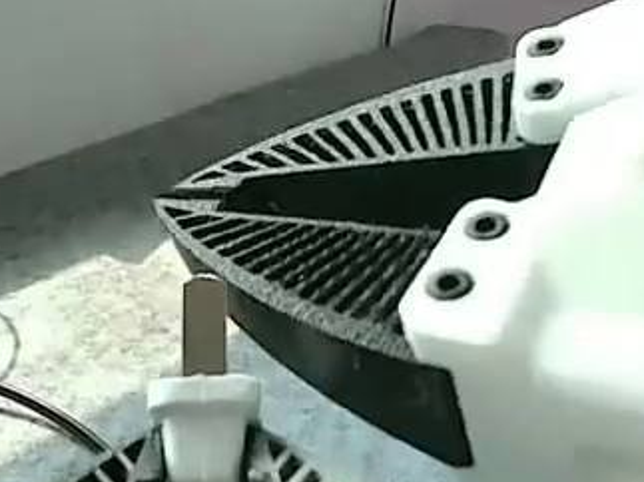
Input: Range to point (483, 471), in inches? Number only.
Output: 4.5
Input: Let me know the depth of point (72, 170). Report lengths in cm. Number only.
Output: 51.4
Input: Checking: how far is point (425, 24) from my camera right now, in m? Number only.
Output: 0.730
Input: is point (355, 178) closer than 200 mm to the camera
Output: Yes.
